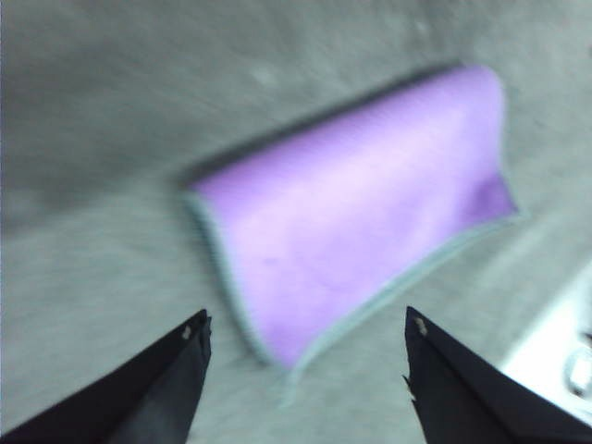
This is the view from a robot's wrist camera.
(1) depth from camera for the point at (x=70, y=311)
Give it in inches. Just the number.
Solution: 7.2
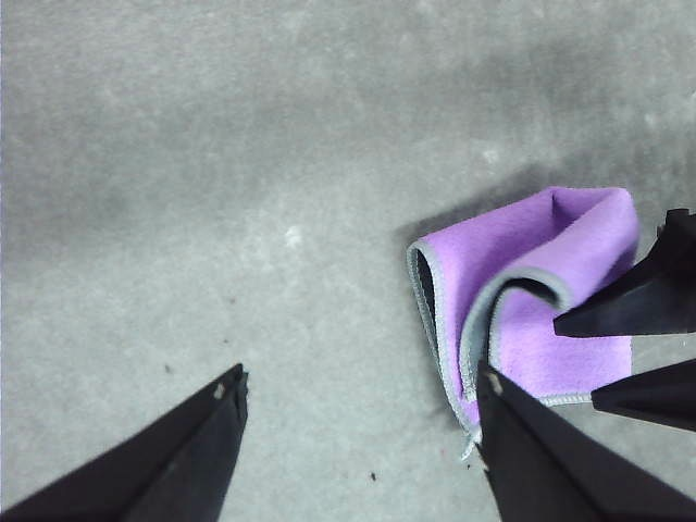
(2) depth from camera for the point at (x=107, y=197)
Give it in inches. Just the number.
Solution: 8.9
